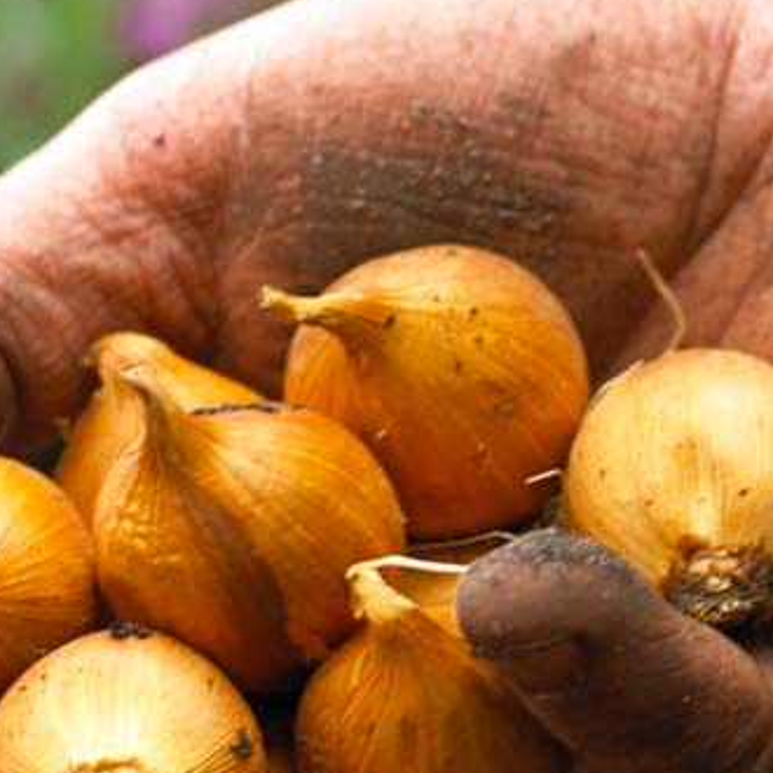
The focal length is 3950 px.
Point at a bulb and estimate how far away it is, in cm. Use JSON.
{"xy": [242, 530], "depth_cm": 39.3}
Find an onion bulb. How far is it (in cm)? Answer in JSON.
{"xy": [446, 380], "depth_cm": 40.9}
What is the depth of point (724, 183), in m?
0.47
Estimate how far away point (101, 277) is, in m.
0.44
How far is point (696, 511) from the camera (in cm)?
39.6
